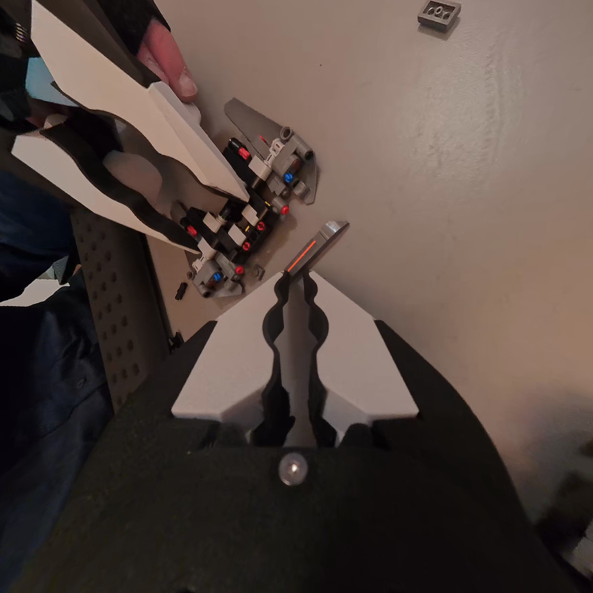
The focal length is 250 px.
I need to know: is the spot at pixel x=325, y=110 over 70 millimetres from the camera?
Yes.

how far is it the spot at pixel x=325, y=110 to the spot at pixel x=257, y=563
186 millimetres.

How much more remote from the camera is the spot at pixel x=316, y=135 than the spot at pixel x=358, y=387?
79 millimetres.

